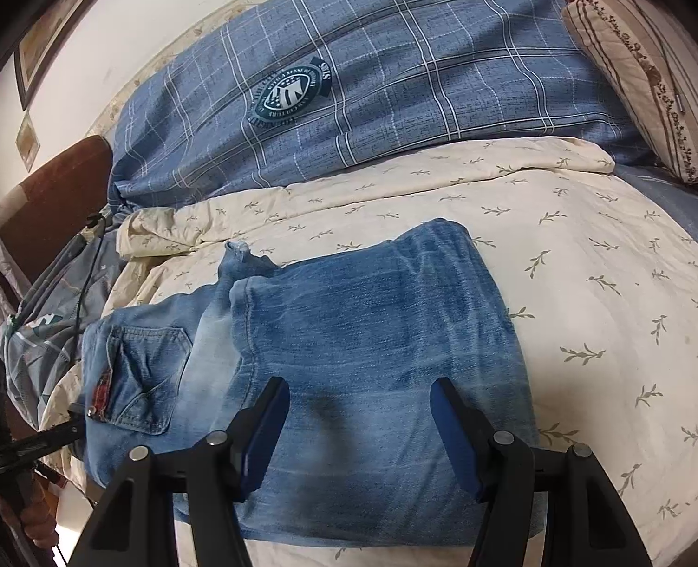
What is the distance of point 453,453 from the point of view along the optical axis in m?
0.078

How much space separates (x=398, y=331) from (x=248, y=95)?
1.732ft

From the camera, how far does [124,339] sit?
22.5cm

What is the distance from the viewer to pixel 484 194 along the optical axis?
0.859 feet

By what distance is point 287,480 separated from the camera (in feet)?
0.384

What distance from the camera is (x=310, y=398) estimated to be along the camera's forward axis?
14.4 centimetres

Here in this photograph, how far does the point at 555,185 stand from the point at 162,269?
591mm

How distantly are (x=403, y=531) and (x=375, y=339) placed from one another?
0.323ft

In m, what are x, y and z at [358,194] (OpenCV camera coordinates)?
(0.012, -0.114, 0.354)

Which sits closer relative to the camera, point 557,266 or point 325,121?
point 557,266

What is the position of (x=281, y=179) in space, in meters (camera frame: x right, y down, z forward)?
(-0.116, -0.180, 0.457)

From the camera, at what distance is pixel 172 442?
0.150m

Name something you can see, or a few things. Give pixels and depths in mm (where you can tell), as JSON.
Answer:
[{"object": "blue plaid duvet", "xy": [375, 94], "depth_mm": 381}, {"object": "striped pillow", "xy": [645, 80]}, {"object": "jeans", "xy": [375, 322], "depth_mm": 155}, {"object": "brown headboard", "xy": [50, 201]}]

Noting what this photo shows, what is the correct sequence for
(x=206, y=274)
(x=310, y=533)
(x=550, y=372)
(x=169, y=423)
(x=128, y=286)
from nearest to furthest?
(x=310, y=533)
(x=550, y=372)
(x=169, y=423)
(x=206, y=274)
(x=128, y=286)

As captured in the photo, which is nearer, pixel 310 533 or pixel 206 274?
pixel 310 533

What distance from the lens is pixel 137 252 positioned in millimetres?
422

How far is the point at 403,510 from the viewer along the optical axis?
0.088 m

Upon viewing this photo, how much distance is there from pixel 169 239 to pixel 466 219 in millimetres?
494
